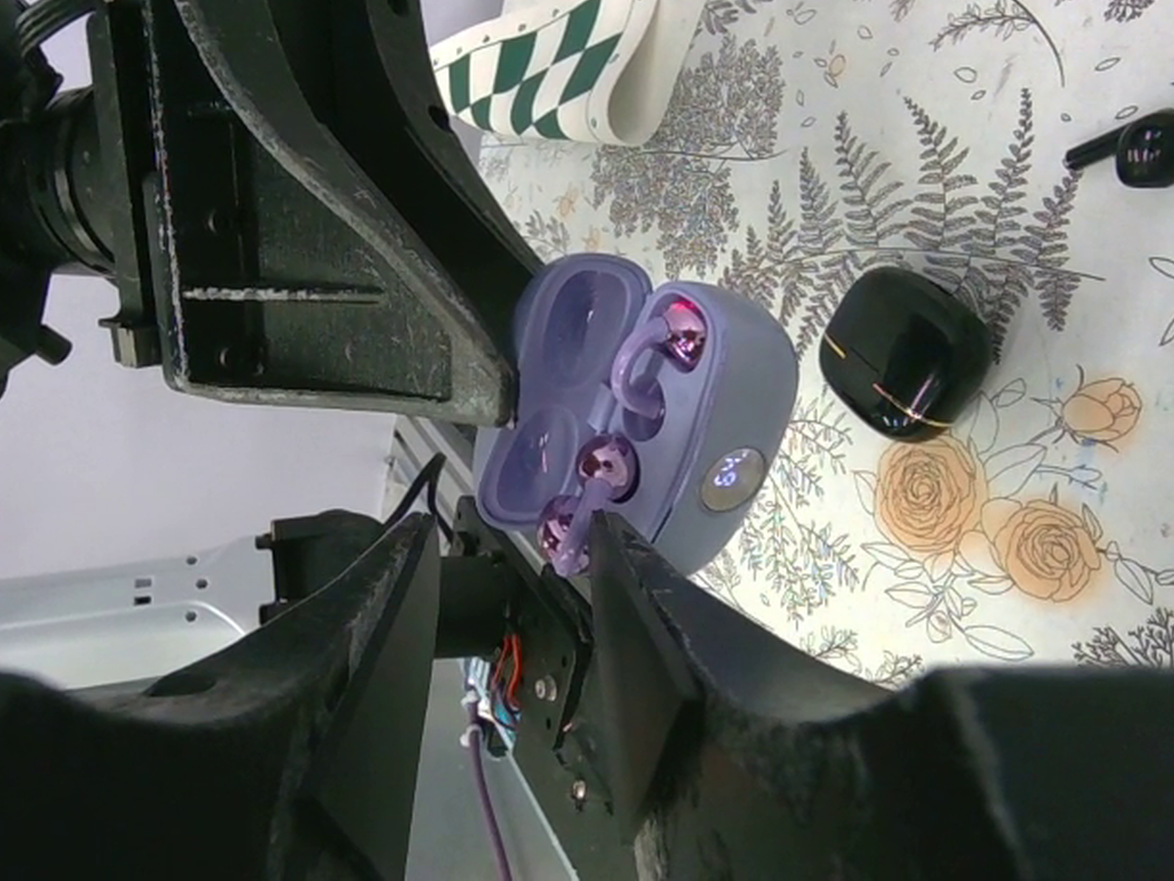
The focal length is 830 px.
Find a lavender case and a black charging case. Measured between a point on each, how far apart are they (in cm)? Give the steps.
Lavender case: pixel (704, 448), depth ≈ 15.1 cm
Black charging case: pixel (908, 342), depth ≈ 24.0 cm
Gap across the image ≈ 8.5 cm
Depth gap = 24.0 - 15.1 = 8.9 cm
Straight-line distance = √(gap across the image² + depth gap²) = √(8.5² + 8.9²) = 12.3 cm
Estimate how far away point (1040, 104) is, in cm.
23.1
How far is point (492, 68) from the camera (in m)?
0.56
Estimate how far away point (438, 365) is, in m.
0.17
